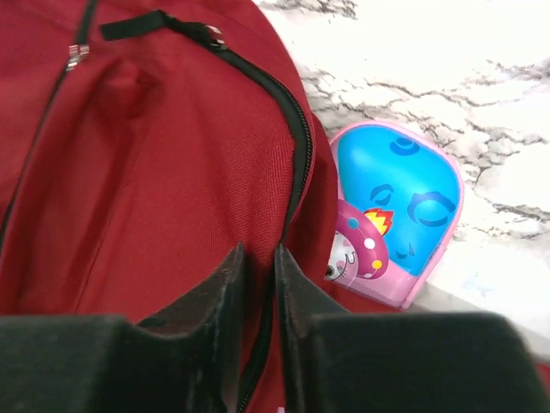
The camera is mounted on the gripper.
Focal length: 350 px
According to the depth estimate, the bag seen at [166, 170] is 21.3 centimetres from the camera.
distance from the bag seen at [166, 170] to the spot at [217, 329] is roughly 15.7 centimetres
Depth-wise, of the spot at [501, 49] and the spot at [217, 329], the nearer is the spot at [217, 329].
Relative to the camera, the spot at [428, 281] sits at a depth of 24.9 centimetres.
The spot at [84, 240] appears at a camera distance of 22.9 centimetres.
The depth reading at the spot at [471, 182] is 24.0 centimetres.
